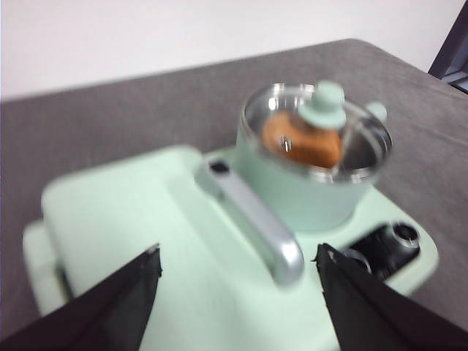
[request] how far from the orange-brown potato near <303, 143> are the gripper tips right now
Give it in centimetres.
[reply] 23.5
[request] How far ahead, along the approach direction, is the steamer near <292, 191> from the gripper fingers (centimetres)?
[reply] 18.1
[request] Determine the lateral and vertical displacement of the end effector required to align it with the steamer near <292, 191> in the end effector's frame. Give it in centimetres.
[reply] right by 4.9; down by 5.2
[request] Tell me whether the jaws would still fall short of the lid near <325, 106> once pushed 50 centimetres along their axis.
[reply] no
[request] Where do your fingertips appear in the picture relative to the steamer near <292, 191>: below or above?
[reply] below
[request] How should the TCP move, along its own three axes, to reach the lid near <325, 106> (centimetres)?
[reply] right by 8.1; up by 2.2; forward by 21.6
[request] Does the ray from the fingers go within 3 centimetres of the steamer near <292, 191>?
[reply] no
